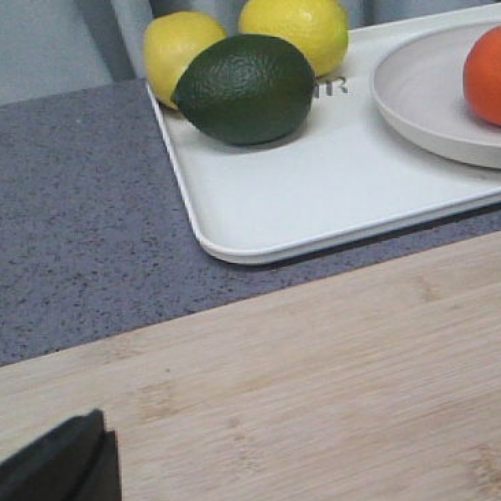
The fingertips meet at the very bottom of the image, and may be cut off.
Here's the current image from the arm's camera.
### With 20 cm more along my pointing direction, would I still be short of the wooden cutting board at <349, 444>? Yes or no?
no

### With 50 cm more along my pointing direction, would I still be short of the tray at <347, 181>? Yes or no?
no

### Measure the sideways offset of the wooden cutting board from the jaws. Answer in centimeters. Digits only. Use signs: + is left.
-0.3

### How far do I need to slide sideways to line up with the tray at <347, 181> (centimeters)? Digits only. Use signs: + is left.
-0.5

